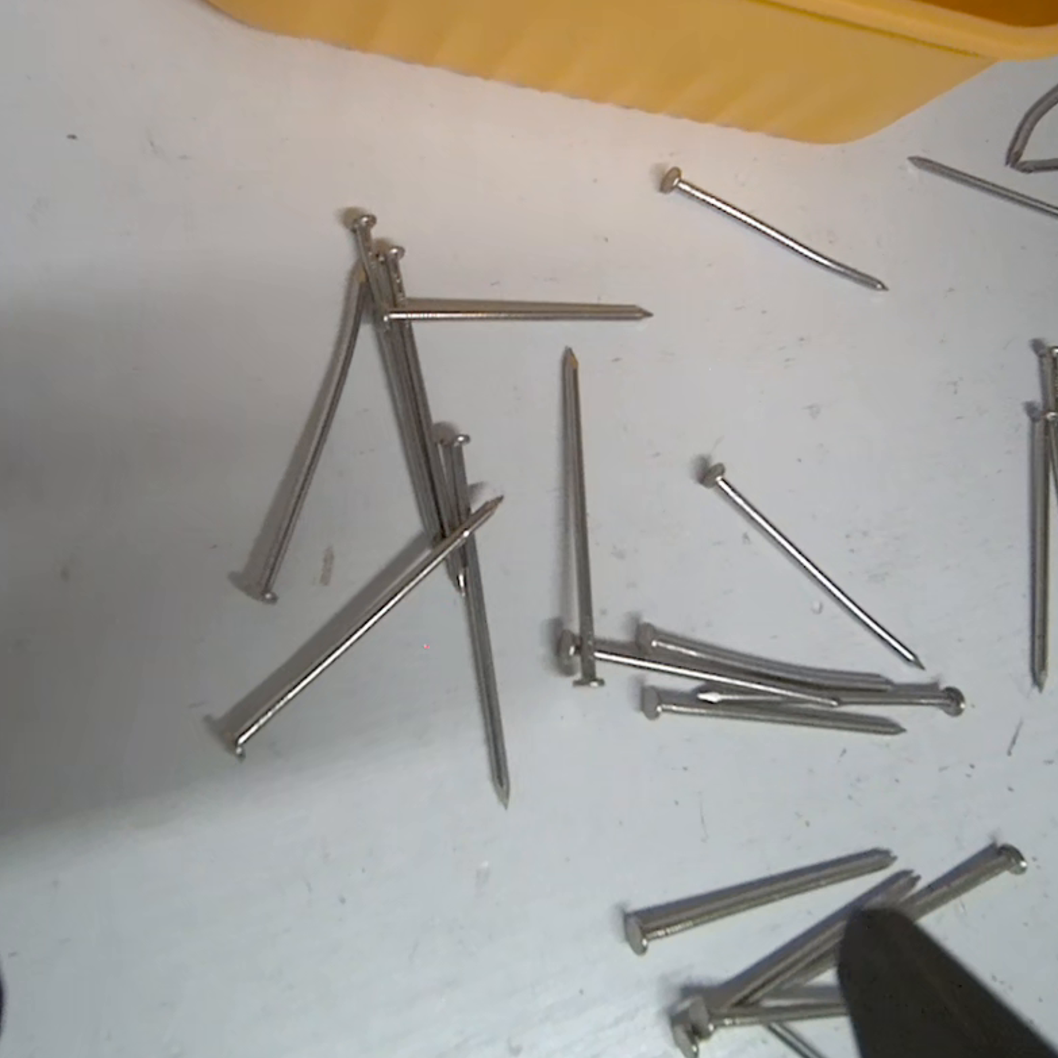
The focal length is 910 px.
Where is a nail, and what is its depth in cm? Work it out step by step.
Location: (715, 476)
Opposite edges: (706, 469), (922, 662)
Size in pixels = √((922 − 706)² + (662 − 469)²) = 290 px
True size ≈ 7.5 cm
Depth = focal length × true size ÷ size in pixels = 910 × 7.5 ÷ 290 = 23.5 cm
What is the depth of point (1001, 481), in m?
0.26
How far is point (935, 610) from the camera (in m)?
0.24
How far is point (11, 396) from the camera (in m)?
0.18
